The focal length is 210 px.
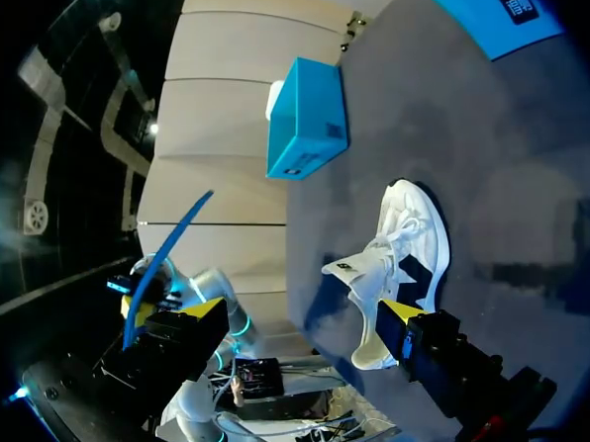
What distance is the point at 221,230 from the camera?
1.646m

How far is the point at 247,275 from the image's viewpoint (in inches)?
74.41

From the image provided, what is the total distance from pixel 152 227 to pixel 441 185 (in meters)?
1.853

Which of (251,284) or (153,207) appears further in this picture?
(251,284)

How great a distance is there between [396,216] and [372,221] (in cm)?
15.8

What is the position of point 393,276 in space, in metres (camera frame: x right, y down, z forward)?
(0.122, 0.069, 0.232)

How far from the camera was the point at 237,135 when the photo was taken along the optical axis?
72.75 inches

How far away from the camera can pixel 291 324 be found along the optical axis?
2004mm

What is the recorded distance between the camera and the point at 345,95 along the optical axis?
1.631 feet

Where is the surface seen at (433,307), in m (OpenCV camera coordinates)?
(0.204, 0.127, 0.240)

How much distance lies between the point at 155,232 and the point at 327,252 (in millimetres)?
1541

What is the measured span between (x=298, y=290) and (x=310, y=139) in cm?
62.4

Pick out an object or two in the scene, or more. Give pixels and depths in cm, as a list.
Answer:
- shoe (398,269): 23.6 cm

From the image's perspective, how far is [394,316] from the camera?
81 mm

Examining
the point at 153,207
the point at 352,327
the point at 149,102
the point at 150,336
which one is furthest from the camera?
the point at 149,102

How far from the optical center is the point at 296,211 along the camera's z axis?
2.942 feet

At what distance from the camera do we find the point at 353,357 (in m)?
0.246

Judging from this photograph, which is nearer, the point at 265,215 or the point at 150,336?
the point at 150,336
